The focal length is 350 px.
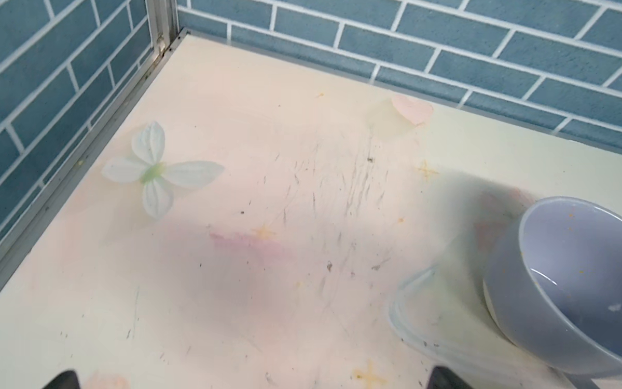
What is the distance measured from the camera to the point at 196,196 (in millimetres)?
329

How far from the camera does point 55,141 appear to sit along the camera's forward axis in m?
0.343

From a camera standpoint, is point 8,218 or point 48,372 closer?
point 48,372

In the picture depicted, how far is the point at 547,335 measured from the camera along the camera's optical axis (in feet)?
0.870

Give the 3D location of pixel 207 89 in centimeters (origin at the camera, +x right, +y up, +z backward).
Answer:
(-13.0, 12.0, -41.2)

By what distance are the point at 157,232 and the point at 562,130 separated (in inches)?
21.10

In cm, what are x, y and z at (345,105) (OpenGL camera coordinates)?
(3.8, 10.2, -44.6)

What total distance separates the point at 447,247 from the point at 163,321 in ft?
0.872

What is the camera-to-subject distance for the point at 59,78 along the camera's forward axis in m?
0.322

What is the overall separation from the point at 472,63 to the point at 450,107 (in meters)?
0.056

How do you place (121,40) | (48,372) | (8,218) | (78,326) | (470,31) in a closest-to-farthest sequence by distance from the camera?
(48,372) → (78,326) → (8,218) → (121,40) → (470,31)

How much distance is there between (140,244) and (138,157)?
9.6cm

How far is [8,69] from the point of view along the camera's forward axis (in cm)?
25.7

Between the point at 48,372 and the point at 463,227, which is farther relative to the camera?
the point at 463,227

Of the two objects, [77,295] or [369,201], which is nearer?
[77,295]

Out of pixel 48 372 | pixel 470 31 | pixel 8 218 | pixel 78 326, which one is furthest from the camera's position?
pixel 470 31

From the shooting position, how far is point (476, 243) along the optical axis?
1.220 feet

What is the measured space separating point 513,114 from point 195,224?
1.481 feet

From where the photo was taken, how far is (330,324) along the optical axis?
29.4 centimetres

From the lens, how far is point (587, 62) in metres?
0.457

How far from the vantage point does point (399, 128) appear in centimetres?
44.3

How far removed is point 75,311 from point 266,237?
16.6 cm

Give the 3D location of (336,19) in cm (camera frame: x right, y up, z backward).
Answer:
(2.9, 21.4, -46.4)
